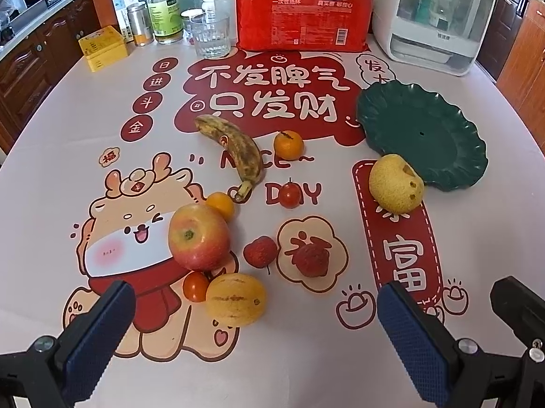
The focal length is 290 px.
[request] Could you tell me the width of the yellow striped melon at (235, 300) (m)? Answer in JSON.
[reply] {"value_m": 0.054}
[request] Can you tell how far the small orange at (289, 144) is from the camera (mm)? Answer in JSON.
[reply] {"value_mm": 358}
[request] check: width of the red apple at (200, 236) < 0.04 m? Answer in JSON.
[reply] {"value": false}
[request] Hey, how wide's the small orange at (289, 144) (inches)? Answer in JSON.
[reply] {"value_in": 1.6}
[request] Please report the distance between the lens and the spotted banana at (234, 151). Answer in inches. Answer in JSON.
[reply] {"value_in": 14.1}
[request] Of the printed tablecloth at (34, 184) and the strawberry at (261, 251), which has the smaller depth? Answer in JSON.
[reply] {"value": "strawberry"}
